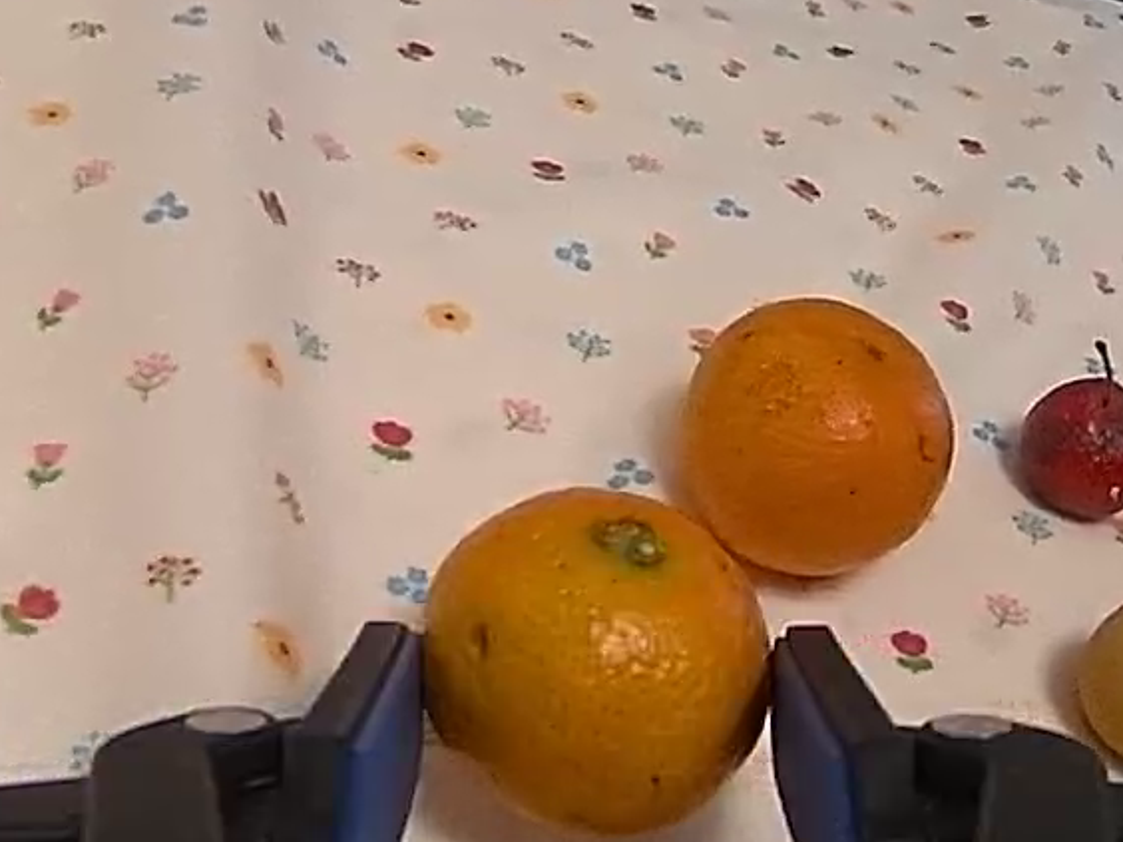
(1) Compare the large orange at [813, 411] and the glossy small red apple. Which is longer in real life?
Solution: The large orange
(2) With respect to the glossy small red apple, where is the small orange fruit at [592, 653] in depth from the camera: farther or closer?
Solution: Closer
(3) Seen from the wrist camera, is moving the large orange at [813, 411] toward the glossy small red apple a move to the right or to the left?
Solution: Right
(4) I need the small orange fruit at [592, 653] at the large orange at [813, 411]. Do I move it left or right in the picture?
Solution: Right
